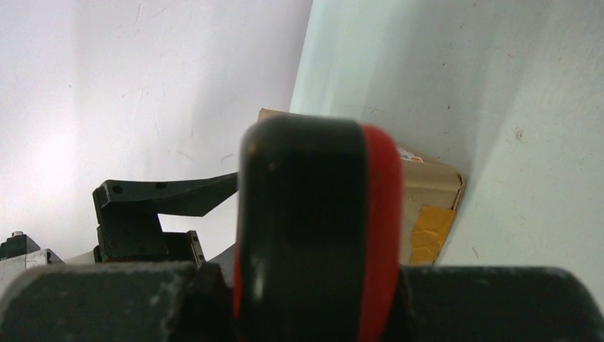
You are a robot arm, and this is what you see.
| the red-and-black utility knife at (313, 228) depth | 46 millimetres. |
| estimated 3D distance, point (92, 229) to the red-and-black utility knife at (313, 228) | 867 millimetres. |
| point (24, 198)/point (471, 261) closer to camera | Point (471, 261). |
